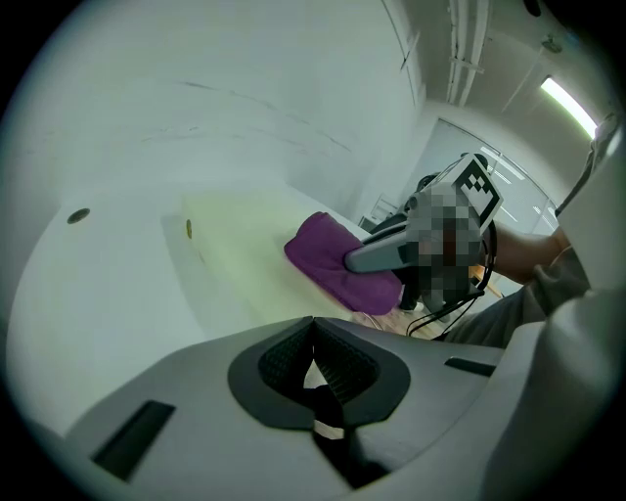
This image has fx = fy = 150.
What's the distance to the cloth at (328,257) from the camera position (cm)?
Around 16.8 cm
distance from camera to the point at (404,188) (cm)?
Around 229.5 cm
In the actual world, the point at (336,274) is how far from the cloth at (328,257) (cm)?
Around 2.2 cm
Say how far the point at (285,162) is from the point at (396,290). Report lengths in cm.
Around 71.5 cm
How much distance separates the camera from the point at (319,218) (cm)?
Around 17.2 cm
